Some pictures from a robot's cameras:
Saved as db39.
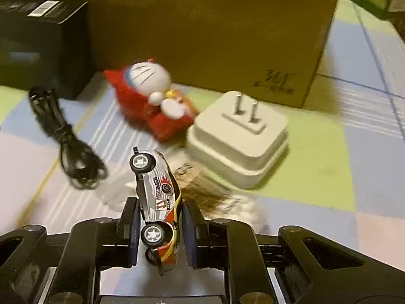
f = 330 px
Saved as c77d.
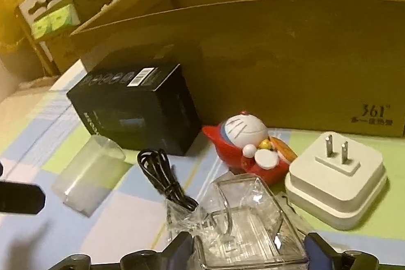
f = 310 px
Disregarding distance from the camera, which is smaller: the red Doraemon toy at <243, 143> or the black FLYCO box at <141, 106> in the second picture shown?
The red Doraemon toy.

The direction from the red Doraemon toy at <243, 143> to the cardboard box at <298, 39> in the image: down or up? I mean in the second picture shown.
Up.

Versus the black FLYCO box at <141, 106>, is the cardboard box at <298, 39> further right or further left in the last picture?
Right.

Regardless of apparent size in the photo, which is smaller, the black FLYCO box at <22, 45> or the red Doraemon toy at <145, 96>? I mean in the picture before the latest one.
The red Doraemon toy.

